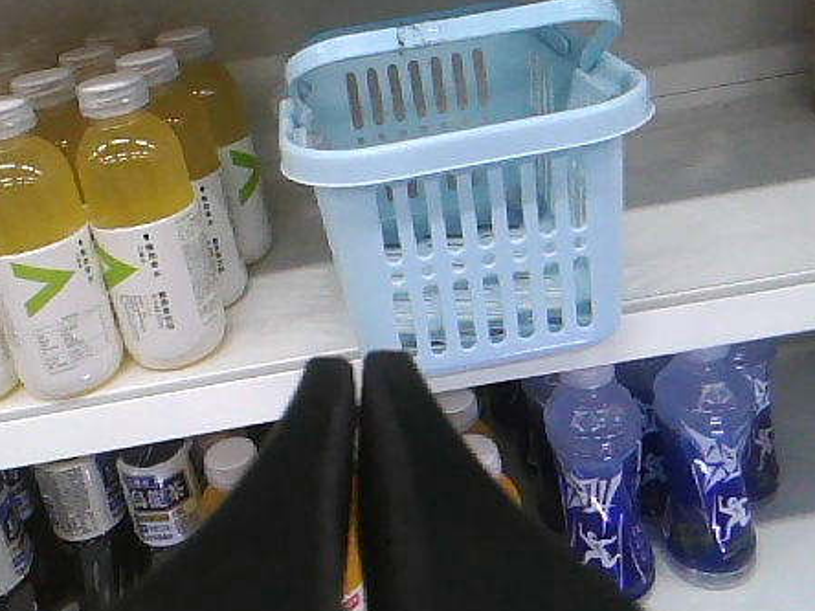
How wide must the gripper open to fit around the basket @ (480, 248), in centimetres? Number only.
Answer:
15.8
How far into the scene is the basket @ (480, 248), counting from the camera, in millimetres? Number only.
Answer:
479
